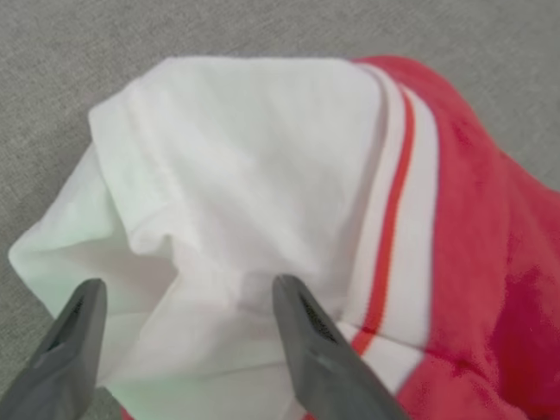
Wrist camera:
The spot at x=412, y=19 lies at roughly 27.3 cm from the camera.
From where the picture was taken, the spot at x=527, y=104 is about 28.1 cm away.
Comparing the spot at x=557, y=162 and the spot at x=219, y=42, the more distant object is the spot at x=557, y=162.
Going straight from the spot at x=30, y=47 to the spot at x=557, y=162 covers 29.7 cm.
